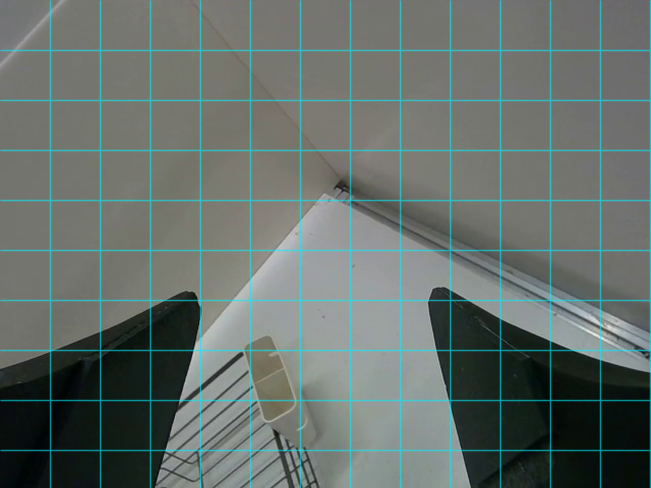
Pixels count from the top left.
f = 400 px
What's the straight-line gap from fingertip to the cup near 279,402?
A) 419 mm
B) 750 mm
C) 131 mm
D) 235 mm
A
